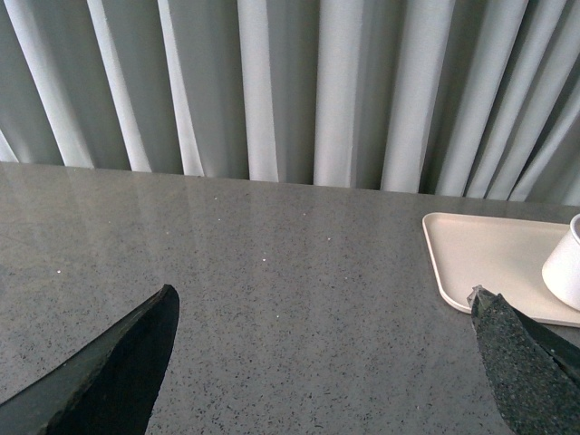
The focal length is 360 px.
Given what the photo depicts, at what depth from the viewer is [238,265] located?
49.2cm

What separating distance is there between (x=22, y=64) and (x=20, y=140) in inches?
6.16

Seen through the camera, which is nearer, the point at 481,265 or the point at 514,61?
the point at 481,265

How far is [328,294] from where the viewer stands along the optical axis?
17.52 inches

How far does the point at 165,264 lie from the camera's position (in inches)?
19.38

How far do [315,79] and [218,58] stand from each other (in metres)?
0.170

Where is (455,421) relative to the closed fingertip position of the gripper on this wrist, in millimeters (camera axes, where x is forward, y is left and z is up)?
(211, -136, -152)

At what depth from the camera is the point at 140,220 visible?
1.935ft

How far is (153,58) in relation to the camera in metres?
0.631

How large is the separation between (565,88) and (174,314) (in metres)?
0.703

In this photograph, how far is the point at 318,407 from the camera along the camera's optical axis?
322mm

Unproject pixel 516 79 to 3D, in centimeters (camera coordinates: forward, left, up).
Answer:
(54.1, -34.3, 21.7)

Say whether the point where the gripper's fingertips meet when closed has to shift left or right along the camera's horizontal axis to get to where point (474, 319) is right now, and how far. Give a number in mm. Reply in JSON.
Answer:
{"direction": "right", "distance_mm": 42}

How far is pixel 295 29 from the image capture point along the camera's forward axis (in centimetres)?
57.5

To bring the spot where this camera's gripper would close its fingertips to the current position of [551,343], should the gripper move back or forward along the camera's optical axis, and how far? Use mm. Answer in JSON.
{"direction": "back", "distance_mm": 26}

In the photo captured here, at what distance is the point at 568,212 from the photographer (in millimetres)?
635

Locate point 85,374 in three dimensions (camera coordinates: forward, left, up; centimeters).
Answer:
(6.6, 3.7, -2.8)

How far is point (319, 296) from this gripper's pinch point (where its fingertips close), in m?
0.348

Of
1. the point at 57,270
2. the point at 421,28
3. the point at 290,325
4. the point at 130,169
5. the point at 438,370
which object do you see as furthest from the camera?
the point at 130,169

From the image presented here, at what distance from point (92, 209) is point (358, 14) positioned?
52.9 centimetres

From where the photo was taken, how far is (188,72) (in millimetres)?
598

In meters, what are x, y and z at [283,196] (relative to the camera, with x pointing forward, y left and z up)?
(0.668, 0.011, 0.049)

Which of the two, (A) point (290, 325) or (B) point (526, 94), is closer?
(A) point (290, 325)

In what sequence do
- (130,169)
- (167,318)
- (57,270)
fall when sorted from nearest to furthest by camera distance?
(167,318), (57,270), (130,169)

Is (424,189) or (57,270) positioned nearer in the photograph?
(57,270)

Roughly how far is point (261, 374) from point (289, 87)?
47.1cm

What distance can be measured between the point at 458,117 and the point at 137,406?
65.6 centimetres
